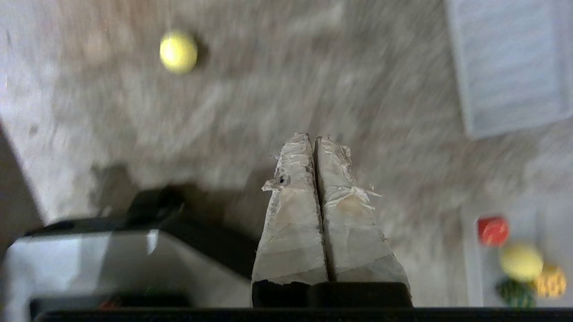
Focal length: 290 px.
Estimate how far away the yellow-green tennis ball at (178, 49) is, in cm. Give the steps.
Physical size ≈ 7.5 cm
Edges: (178, 31), (178, 73)
Size in the image = 73 − 31 = 42 px
Depth = focal length × physical size ÷ size in the image = 290 × 7.5 ÷ 42 = 51.8 cm
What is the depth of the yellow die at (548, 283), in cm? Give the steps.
Physical size ≈ 5.8 cm
Edges: (548, 296), (550, 265)
Size in the image = √((550 − 548)² + (296 − 265)²) = 31 px
Depth = focal length × physical size ÷ size in the image = 290 × 5.8 ÷ 31 = 54.3 cm
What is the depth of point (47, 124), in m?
0.644
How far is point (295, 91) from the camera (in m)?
0.567
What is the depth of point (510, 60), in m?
0.513
